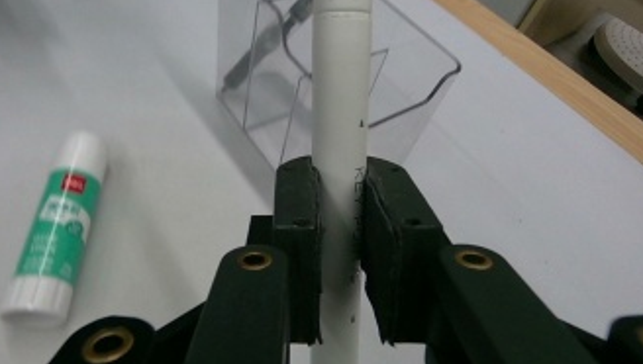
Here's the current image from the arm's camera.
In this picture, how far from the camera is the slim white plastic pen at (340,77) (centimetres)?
8.8 centimetres
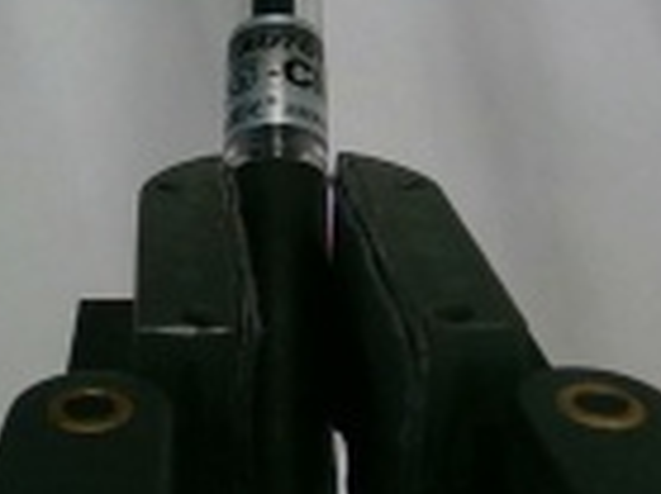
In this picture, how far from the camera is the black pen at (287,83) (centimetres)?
9.8 centimetres
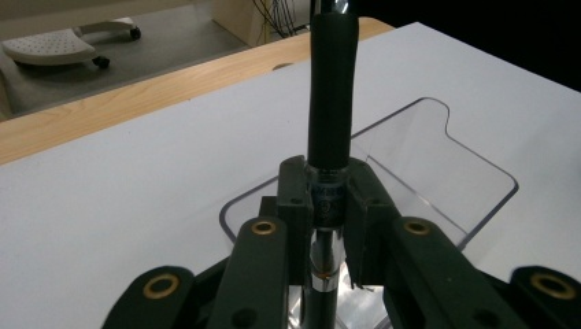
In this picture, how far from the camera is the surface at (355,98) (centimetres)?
33.2 centimetres
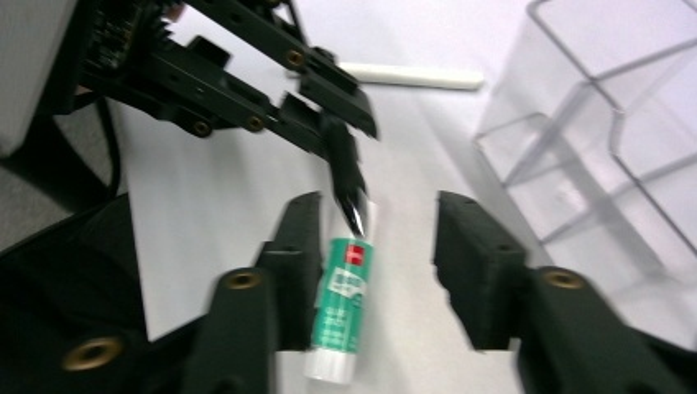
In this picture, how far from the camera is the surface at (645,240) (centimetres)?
13.9 centimetres
